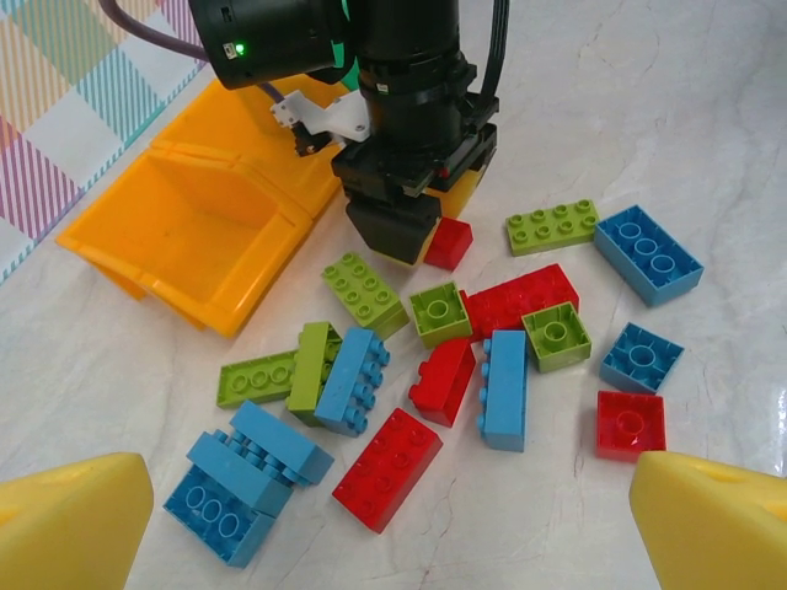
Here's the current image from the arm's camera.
**Question:** If the picture were flipped upside down, would the blue brick at column 641, row 359 be below the blue lego at column 643, row 252?
**Answer:** No

**Question:** If the blue brick at column 641, row 359 swapped spots with whatever lies at the centre of the frame, would the blue brick at column 641, row 359 head right or left?
**Answer:** Left

**Question:** Suppose a toy car drives from the blue lego at column 643, row 252 straight to the photo's right side. Does it have to cross the middle of the photo?
**Answer:** No

